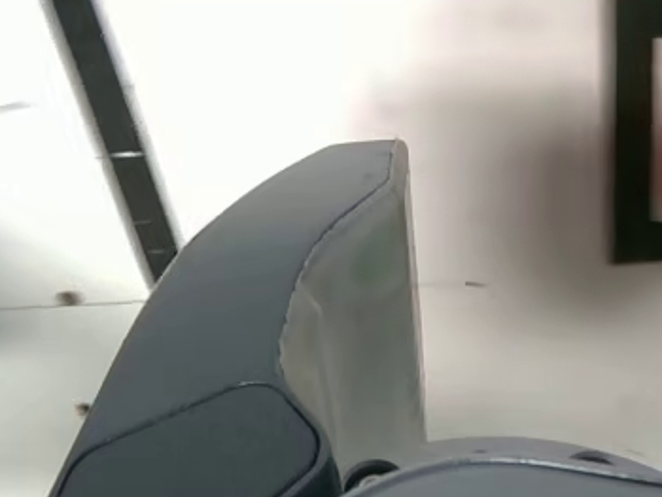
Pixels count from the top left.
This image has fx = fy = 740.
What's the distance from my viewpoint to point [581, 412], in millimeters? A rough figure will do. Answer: 322
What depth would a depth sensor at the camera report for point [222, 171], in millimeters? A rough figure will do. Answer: 287
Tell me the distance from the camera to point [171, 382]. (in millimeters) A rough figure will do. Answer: 79
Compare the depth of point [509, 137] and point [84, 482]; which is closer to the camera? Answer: point [84, 482]
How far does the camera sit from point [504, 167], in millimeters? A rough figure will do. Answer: 266
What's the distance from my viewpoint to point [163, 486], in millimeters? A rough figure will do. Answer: 69
